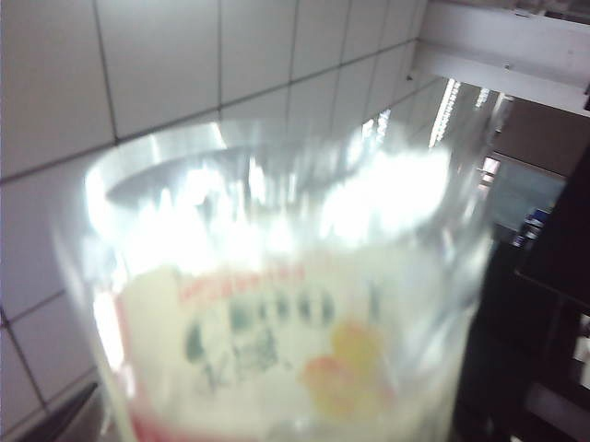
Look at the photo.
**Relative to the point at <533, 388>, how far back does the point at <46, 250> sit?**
52.2 cm

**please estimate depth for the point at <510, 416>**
104.1 cm

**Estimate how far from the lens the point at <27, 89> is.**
128.0 cm

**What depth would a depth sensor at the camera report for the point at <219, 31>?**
181.0 cm

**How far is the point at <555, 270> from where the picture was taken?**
116.9 cm

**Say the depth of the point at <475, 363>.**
114.2 cm

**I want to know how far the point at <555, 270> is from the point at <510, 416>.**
41.6 cm

